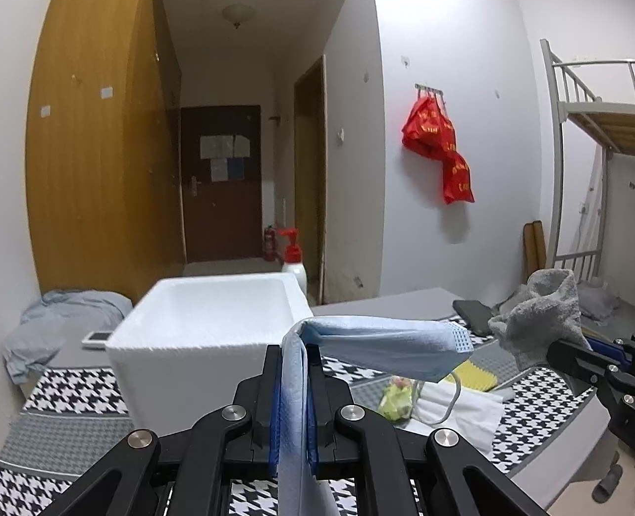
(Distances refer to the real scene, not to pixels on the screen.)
Determine the distance from the spot at pixel (509, 230) to the spot at pixel (295, 187).
~1.97 m
Which is nearer to us in this shot, the spot at pixel (509, 230) or the spot at pixel (204, 344)?
the spot at pixel (204, 344)
Between the spot at pixel (245, 269) and the spot at pixel (492, 141), which is at greater depth?
the spot at pixel (245, 269)
Tell me how far into the scene the spot at pixel (238, 133) sits, measured from the camera.
~3.60 m
What is the distance between the spot at pixel (238, 133) and the spot at pixel (492, 141), measured point to point?
~3.00 m
